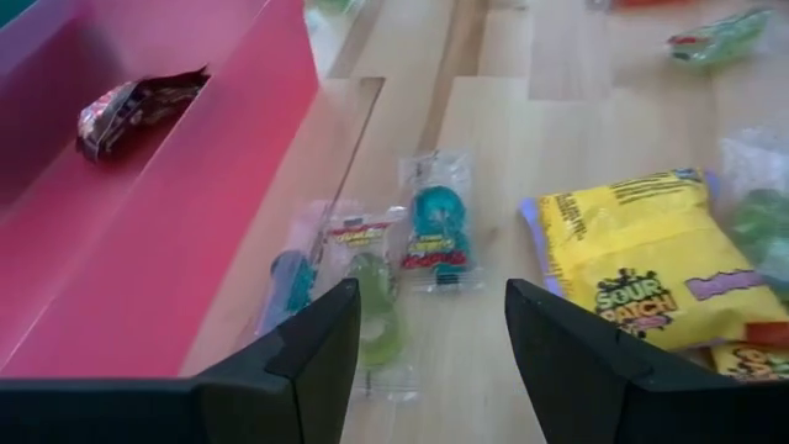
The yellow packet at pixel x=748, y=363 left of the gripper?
no
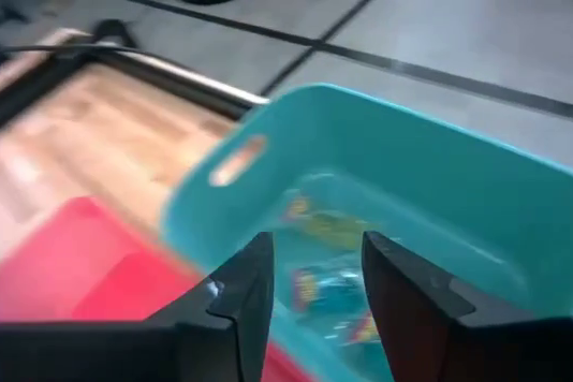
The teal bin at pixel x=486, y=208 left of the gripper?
no
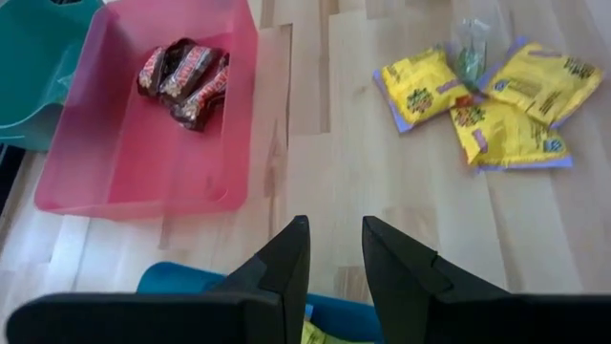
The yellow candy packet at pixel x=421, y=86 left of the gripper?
no
